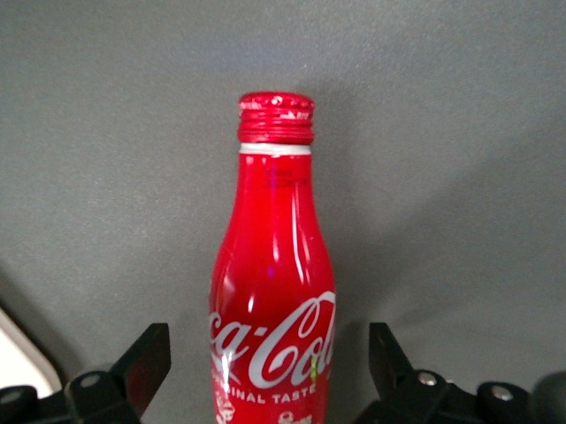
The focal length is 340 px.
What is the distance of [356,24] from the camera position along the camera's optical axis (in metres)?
0.142

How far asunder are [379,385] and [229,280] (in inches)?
2.56

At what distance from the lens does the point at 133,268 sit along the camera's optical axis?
16.9 cm

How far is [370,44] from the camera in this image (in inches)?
5.62

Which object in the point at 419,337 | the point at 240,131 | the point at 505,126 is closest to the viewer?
the point at 240,131

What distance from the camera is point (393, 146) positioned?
0.150m

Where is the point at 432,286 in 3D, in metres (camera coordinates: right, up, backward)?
(0.069, -0.035, -0.161)

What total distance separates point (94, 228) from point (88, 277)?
0.087 ft

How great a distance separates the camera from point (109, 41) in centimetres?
14.9

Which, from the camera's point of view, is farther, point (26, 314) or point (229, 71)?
point (26, 314)

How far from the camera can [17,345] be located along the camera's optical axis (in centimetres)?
17.4

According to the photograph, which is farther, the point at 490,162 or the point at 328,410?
the point at 328,410

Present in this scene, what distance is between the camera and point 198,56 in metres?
0.148

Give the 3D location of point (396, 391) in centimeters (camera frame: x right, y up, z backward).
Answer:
(2.9, -4.8, -9.0)

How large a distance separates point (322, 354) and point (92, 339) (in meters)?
0.129

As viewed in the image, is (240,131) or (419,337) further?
(419,337)

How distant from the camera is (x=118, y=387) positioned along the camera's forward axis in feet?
0.338

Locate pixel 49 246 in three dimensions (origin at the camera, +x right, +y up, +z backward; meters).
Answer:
(-0.119, -0.017, -0.170)

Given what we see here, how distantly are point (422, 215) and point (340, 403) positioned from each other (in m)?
0.106

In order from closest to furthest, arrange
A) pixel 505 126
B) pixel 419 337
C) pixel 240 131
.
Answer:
pixel 240 131 < pixel 505 126 < pixel 419 337

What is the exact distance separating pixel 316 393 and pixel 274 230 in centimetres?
6.4

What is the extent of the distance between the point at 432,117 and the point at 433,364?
0.119 meters

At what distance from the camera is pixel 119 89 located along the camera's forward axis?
0.153 meters
